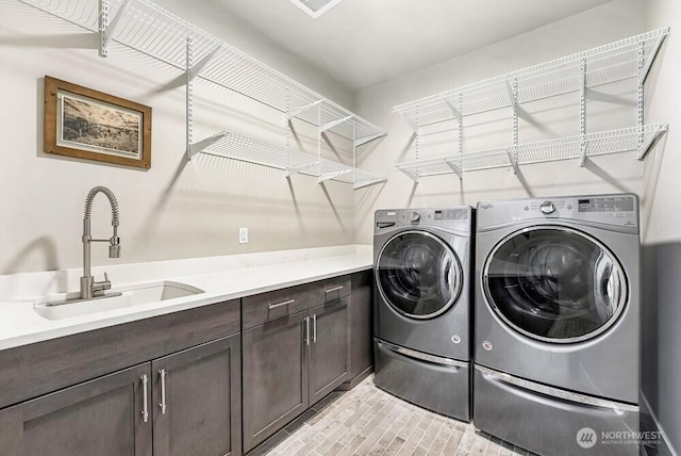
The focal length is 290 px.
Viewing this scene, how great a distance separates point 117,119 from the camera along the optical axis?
4.79ft

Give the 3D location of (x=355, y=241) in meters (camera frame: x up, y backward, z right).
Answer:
(-0.14, -3.16, 0.17)

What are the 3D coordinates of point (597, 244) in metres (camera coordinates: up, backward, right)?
(-0.08, -1.36, 1.20)

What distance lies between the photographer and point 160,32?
1578 mm

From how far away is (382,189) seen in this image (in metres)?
2.95

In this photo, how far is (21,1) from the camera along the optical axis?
1.20 meters

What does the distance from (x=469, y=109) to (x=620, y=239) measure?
1.53m

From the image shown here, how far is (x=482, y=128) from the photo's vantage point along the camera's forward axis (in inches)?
94.0

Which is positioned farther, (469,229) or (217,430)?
(469,229)

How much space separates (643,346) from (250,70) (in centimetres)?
302

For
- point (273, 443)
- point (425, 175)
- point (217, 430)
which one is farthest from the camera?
point (425, 175)

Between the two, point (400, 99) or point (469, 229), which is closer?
point (469, 229)

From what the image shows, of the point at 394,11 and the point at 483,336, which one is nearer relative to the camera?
the point at 483,336

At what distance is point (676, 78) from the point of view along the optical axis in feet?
4.37

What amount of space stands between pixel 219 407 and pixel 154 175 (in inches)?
48.1

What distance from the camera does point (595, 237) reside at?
1359mm

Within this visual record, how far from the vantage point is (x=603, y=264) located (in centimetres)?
136

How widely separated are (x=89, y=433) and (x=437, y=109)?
9.44 ft

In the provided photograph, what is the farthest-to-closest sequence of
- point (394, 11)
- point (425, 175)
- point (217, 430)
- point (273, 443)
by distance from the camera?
point (425, 175) > point (394, 11) > point (273, 443) > point (217, 430)

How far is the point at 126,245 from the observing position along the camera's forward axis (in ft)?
4.87

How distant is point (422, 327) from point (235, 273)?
1.24 metres

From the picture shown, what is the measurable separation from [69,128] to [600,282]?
2531 millimetres

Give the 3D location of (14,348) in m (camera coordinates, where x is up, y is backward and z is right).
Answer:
(-0.32, -0.79, -0.88)
